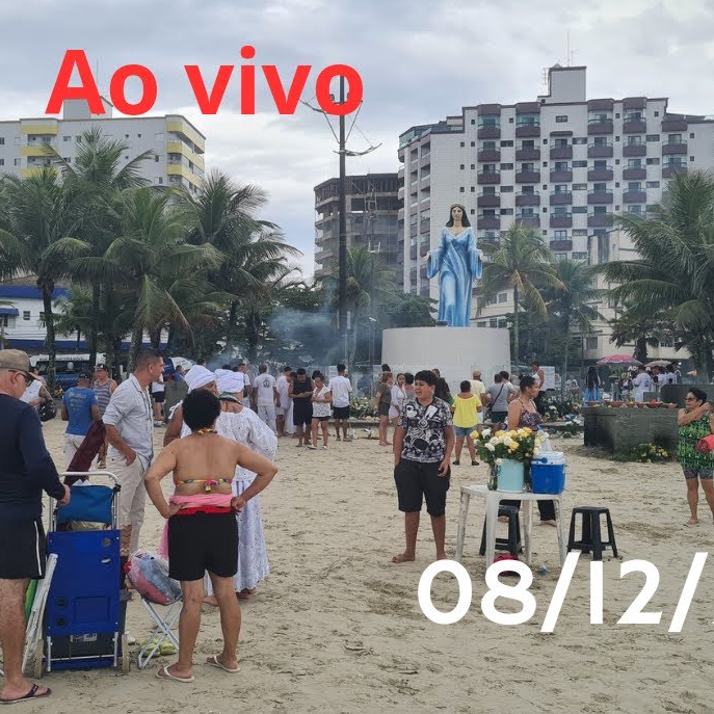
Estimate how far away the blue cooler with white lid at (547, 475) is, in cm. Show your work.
Opposite edges: (547, 450), (547, 494)
Physical size ≈ 35.1 cm
Size in pixels = 494 - 450 = 44 px
Focal length ≈ 960 px
Distance from the camera = focal length × physical size / size in pixels = 960 × 35.1 / 44 = 765.8 cm
